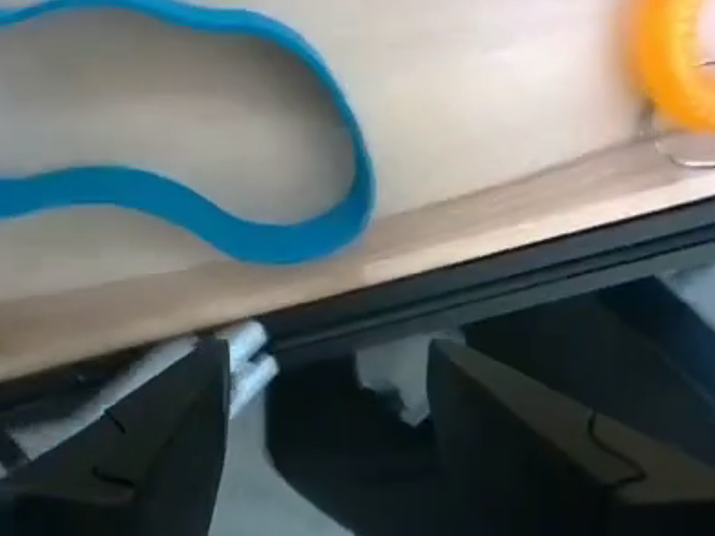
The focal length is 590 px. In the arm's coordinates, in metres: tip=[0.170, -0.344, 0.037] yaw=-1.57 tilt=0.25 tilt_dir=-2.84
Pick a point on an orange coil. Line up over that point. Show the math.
Orange coil: at (710, 103)
Spot straight below the gripper: (313, 257)
Gap right in the image: about 0.088 m
Gap up in the image: about 0.033 m
Image right, in the arm's axes = (cos(yaw), sin(yaw)) = (cos(-1.57), sin(-1.57)) = (0.001, -1.000)
Image up, in the arm's axes = (-sin(yaw), cos(yaw)) = (1.000, 0.001)
Move = gap right * image right + gap up * image up = 0.088 * (0.001, -1.000) + 0.033 * (1.000, 0.001) = (0.033, -0.088) m
Target = tip + move = (0.170, -0.344) + (0.033, -0.088) = (0.203, -0.432) m
Length of the move = sqrt(0.033^2 + (-0.088)^2) = 0.094 m
Already lined up (within 0.02 m)? 0.094 >= 0.02, so no
